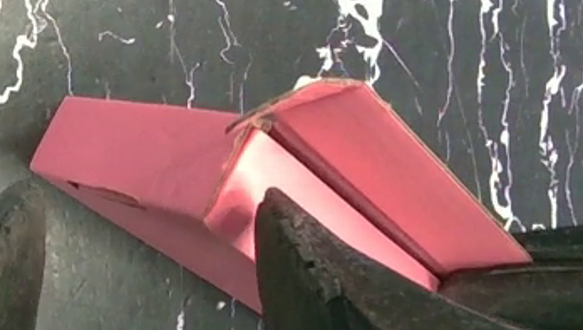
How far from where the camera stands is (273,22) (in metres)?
0.265

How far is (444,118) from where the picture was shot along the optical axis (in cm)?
34.8

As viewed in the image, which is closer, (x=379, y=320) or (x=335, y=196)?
(x=379, y=320)

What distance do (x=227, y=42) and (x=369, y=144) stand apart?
0.345 ft

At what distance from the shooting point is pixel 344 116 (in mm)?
151

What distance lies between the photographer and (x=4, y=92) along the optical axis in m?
0.191

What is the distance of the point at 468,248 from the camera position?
0.191m

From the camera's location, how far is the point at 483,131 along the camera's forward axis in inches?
14.67

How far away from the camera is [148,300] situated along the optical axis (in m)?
0.235

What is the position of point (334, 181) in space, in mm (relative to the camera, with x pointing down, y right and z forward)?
(4, 9, 171)

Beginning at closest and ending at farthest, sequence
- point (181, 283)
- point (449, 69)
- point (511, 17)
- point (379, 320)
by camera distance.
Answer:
point (379, 320)
point (181, 283)
point (449, 69)
point (511, 17)

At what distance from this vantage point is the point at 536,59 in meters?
0.406

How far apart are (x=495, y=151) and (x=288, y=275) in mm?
293

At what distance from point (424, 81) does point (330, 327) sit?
0.262 metres

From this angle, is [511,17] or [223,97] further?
[511,17]

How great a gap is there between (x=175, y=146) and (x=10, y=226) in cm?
5.9

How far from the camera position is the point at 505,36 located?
381mm

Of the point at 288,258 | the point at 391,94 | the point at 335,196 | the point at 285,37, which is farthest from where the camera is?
the point at 391,94

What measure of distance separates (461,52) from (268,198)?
24.2 cm

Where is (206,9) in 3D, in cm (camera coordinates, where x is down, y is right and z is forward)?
(-5.3, -2.9, 24.1)

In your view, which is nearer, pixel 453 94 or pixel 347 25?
pixel 347 25

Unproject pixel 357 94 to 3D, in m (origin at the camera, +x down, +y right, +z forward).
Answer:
(-0.014, 0.012, 0.145)

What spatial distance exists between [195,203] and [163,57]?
0.304ft
